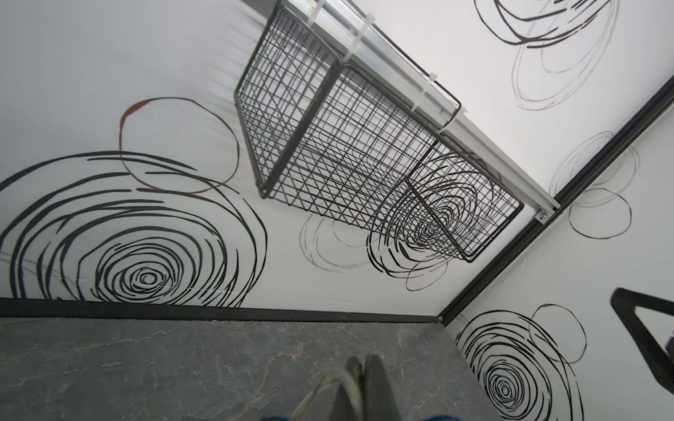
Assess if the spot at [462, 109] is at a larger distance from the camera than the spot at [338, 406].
yes

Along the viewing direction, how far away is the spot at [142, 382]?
~36.6 cm

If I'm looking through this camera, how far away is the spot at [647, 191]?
~60.1 cm

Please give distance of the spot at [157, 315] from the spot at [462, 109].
~49.6 cm

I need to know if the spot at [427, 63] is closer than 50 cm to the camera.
yes

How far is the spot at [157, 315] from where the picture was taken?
~44.2 cm

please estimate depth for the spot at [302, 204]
~45.6 cm

